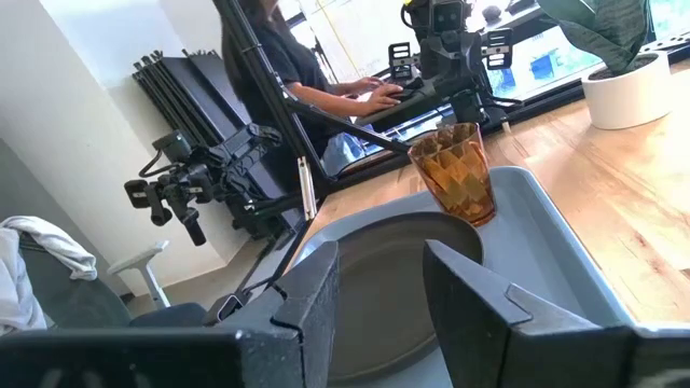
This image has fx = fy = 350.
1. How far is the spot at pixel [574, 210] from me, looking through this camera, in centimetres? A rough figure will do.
39 cm.
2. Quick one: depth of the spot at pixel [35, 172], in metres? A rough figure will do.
2.50 m.
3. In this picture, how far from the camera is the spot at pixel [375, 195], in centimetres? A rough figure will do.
70 cm.
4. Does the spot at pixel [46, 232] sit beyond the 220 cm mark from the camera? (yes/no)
No.
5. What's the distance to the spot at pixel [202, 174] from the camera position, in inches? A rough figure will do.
31 in.
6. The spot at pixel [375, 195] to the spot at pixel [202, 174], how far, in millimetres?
397 mm.
